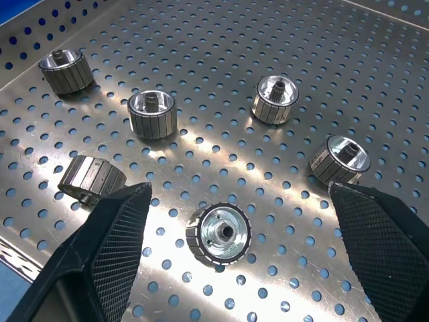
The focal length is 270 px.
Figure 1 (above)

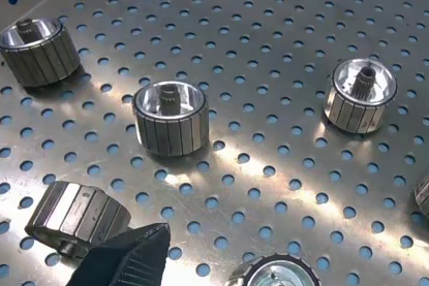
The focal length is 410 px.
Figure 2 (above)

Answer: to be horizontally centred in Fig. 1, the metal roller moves right.
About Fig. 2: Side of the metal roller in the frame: left.
